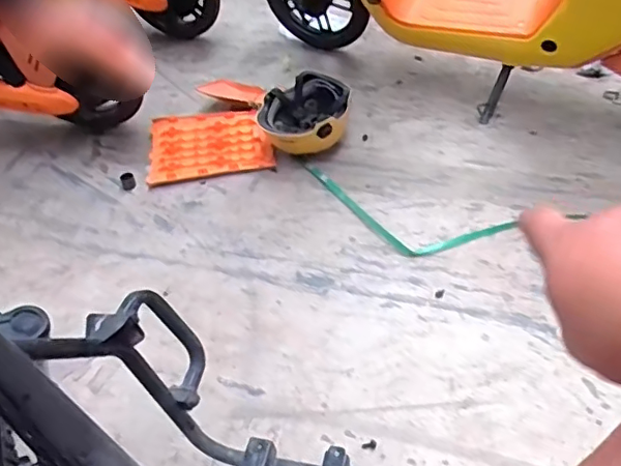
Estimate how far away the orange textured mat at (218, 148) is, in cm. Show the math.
Edges: (148, 168), (274, 149)
Real size ~ 34.9 cm
Apparent size = sqrt((274 - 148)**2 + (168 - 149)**2) = 127 px
Focal length ~ 580 px
Depth = focal length * real size / apparent size = 580 * 34.9 / 127 = 159.4 cm
